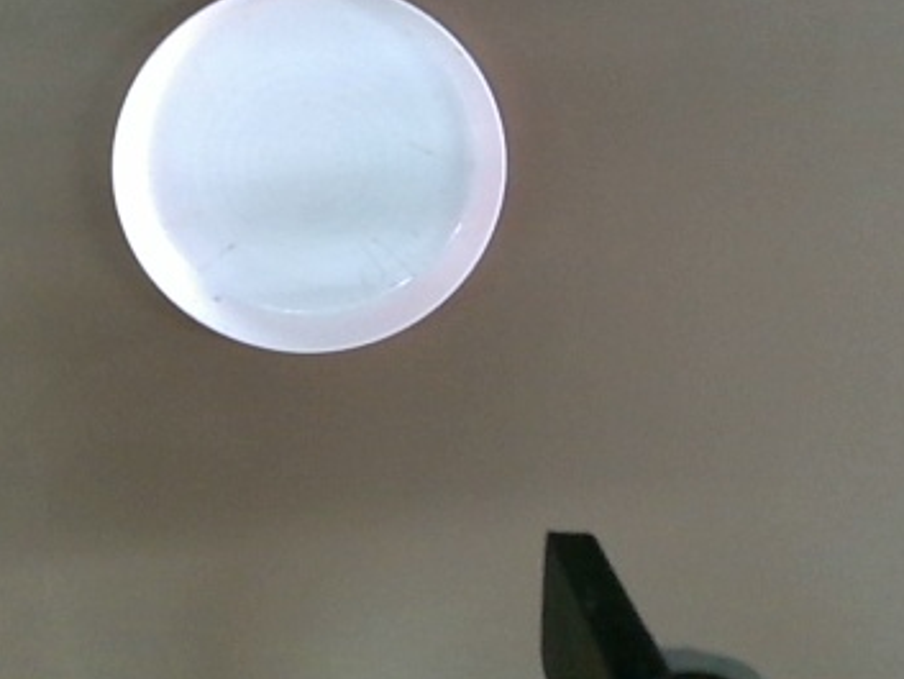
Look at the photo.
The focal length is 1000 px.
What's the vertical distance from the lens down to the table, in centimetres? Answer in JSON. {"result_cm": 46.3}
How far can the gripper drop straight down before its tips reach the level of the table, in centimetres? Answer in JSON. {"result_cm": 32.7}
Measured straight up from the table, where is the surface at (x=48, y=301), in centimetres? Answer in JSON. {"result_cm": 0.0}
